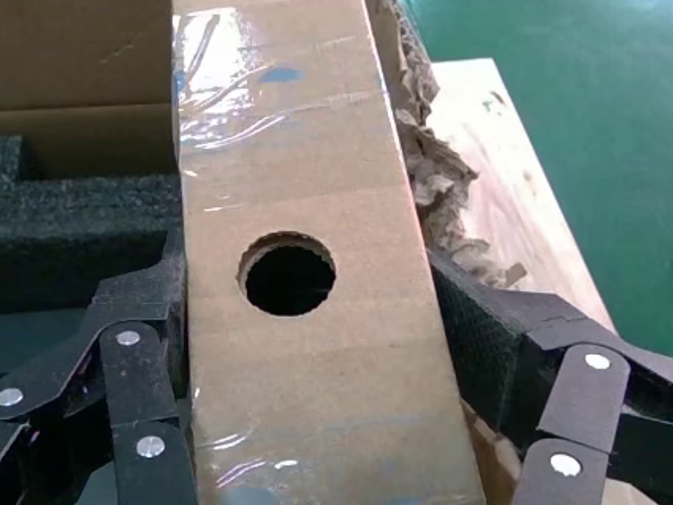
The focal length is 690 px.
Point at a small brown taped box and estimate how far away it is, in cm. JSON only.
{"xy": [336, 472], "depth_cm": 12.1}
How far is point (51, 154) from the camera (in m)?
0.43
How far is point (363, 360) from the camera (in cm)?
13.1
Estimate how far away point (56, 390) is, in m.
0.10
